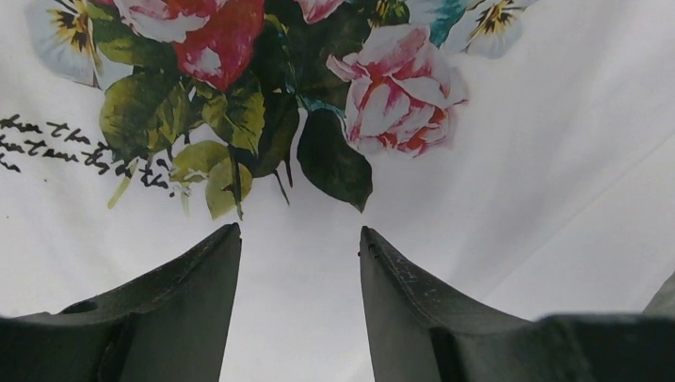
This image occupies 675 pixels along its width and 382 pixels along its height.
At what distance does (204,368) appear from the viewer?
0.10 m

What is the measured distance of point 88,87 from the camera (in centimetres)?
15.1

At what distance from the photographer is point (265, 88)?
156 millimetres

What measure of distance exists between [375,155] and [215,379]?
0.10 m

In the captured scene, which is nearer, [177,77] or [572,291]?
[177,77]

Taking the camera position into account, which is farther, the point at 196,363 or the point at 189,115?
the point at 189,115

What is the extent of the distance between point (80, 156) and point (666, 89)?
0.23 m

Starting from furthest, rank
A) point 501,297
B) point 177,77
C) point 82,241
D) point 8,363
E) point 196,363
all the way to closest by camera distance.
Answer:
point 501,297 → point 82,241 → point 177,77 → point 196,363 → point 8,363

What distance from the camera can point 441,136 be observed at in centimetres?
16.7

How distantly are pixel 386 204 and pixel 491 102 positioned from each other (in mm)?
59

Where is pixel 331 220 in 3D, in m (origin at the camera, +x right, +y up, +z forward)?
(-0.003, -0.013, 0.181)

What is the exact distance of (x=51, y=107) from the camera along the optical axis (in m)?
0.15

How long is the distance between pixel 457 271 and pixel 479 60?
0.10 metres

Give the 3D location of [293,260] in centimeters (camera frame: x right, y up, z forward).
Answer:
(-2.1, -3.2, 18.9)

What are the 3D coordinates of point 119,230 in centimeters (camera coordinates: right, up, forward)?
(-9.8, -1.8, 17.7)

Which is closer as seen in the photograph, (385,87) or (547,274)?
(385,87)

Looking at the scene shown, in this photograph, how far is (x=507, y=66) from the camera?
0.515 ft

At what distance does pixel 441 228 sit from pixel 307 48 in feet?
0.32

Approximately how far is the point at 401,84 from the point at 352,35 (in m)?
0.03

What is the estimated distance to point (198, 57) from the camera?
0.493 feet

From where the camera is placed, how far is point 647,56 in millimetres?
157

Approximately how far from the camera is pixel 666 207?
0.602 ft

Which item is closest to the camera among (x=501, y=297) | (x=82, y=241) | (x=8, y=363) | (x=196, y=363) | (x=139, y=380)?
(x=8, y=363)
